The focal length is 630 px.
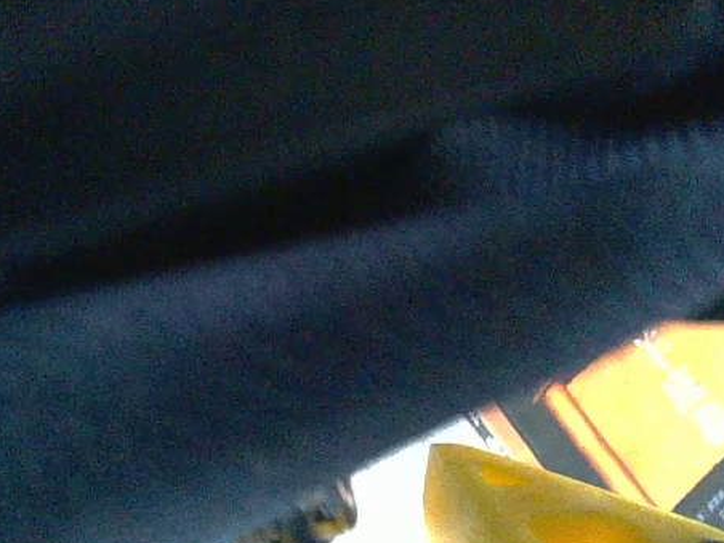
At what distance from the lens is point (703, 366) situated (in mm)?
256

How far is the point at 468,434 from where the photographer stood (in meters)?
0.231

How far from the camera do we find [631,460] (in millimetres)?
238

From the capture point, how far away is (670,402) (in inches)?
9.79

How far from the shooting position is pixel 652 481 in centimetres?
23.8

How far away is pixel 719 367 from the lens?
0.846 feet

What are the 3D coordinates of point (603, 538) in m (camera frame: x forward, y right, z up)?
(0.073, 0.027, -0.030)

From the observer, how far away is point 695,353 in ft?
0.844

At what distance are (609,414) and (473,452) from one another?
6.85 inches

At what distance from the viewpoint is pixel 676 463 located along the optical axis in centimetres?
24.2

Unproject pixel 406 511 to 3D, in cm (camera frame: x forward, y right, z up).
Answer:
(22.1, 1.5, -8.4)

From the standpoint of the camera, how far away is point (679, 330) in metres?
0.258

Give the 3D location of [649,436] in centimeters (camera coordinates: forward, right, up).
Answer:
(24.3, 10.6, -6.2)
